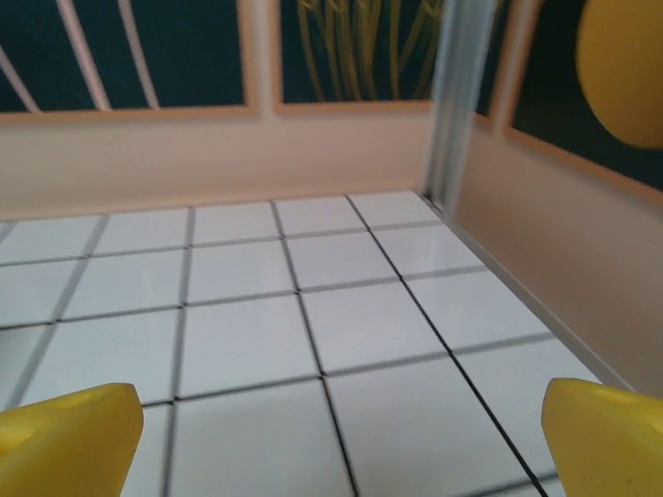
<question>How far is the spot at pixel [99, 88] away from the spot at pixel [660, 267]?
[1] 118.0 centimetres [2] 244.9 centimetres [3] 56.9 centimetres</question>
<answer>[3] 56.9 centimetres</answer>
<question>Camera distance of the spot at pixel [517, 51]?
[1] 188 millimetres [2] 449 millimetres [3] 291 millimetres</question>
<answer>[2] 449 millimetres</answer>
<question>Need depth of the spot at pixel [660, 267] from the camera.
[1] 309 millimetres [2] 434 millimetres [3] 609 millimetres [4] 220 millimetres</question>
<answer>[1] 309 millimetres</answer>
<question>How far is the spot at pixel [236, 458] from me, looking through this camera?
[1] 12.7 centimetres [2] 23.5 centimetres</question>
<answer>[2] 23.5 centimetres</answer>
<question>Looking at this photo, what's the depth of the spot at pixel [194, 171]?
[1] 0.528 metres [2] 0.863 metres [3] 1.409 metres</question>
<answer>[1] 0.528 metres</answer>
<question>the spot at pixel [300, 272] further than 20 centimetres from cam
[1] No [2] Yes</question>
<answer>[2] Yes</answer>
